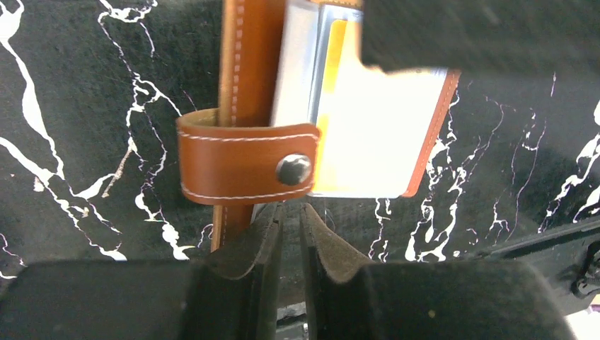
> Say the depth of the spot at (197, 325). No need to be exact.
The spot at (197, 325) sits about 4 centimetres away.
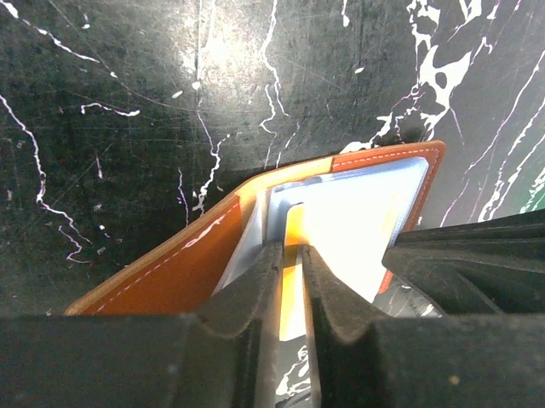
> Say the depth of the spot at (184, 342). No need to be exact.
The spot at (184, 342) sits about 4 centimetres away.
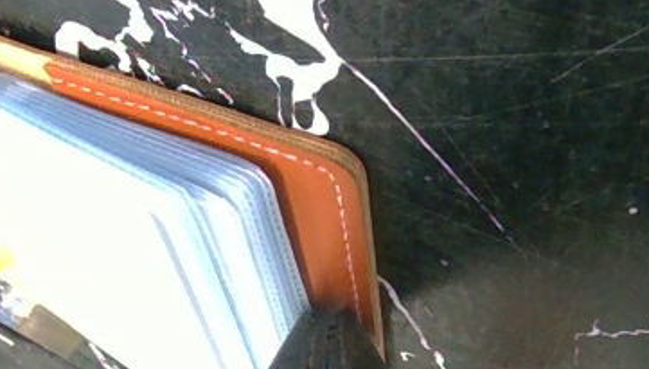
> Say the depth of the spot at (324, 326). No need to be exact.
The spot at (324, 326) sits about 13 centimetres away.
